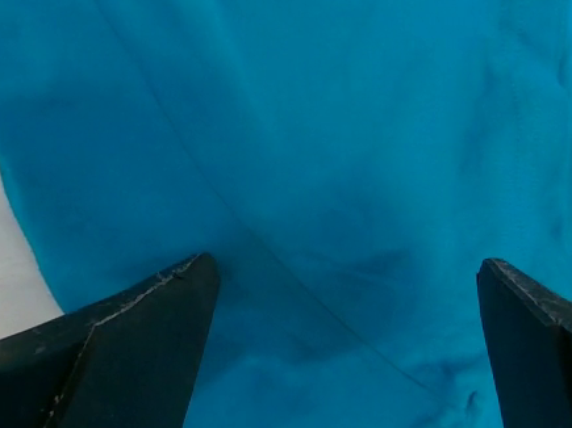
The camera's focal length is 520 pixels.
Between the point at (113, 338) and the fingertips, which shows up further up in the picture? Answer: The fingertips.
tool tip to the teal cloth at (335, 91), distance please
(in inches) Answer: About 2.4 inches.
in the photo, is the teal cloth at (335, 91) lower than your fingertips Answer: No.
